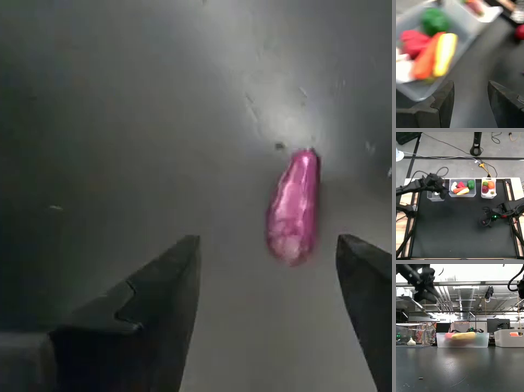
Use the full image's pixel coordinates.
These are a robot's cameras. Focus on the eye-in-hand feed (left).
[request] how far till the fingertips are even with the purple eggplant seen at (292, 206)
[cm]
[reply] 6
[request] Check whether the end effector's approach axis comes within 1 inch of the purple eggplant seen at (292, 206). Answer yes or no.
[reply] Yes
